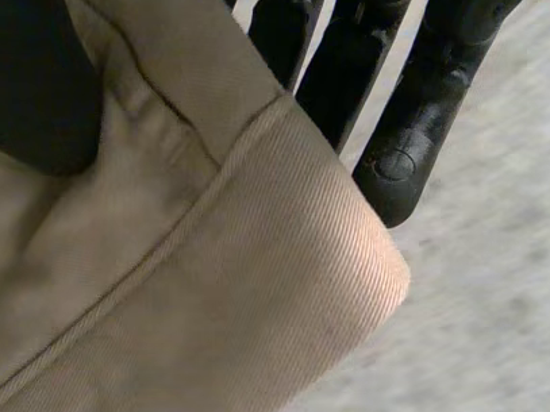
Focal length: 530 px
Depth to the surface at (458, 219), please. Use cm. ~50.9 centimeters.
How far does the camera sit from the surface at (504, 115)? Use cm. ~53.4 centimeters.
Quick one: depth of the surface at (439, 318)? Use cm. ~48.4 centimeters.
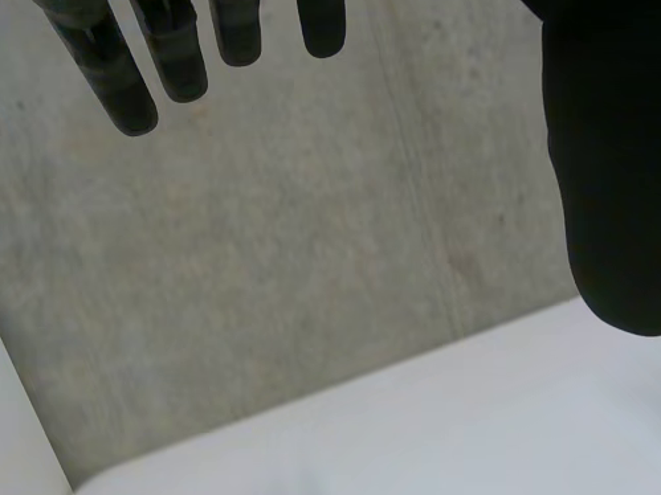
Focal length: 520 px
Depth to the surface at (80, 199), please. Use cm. ~64.3 centimeters.
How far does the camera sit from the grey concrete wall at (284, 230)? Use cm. ~68.9 centimeters.
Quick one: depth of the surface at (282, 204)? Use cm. ~68.3 centimeters.
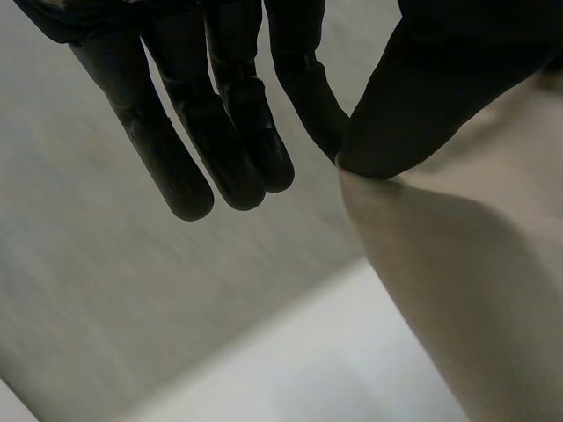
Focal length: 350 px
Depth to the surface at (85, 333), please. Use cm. ~57.4 centimeters.
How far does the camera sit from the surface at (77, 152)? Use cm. ~54.4 centimeters.
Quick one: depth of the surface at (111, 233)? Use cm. ~56.6 centimeters.
